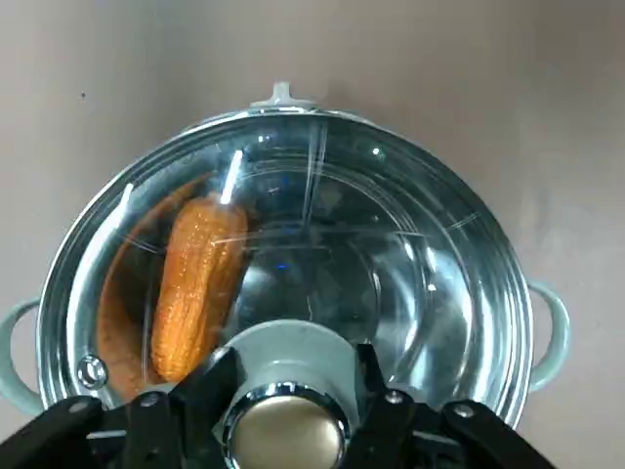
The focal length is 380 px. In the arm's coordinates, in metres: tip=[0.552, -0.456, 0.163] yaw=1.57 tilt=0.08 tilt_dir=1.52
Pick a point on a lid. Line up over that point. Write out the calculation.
Lid: at (322, 235)
Where the gripper would land: (294, 362)
Gap right in the picture ≈ 0.021 m
Gap up in the picture ≈ 0.037 m
Picture right, in the arm's axes = (cos(yaw), sin(yaw)) = (cos(1.57), sin(1.57)) = (0.001, 1.000)
Picture up, in the arm's axes = (-sin(yaw), cos(yaw)) = (-1.000, 0.001)
Move = gap right * picture right + gap up * picture up = 0.021 * (0.001, 1.000) + 0.037 * (-1.000, 0.001) = (-0.037, 0.021) m
Target = tip + move = (0.552, -0.456) + (-0.037, 0.021) = (0.515, -0.435) m
Distance to move = sqrt((-0.037)^2 + 0.021^2) = 0.043 m
Lined up before the move (within 0.02 m)? 0.043 >= 0.02, so no
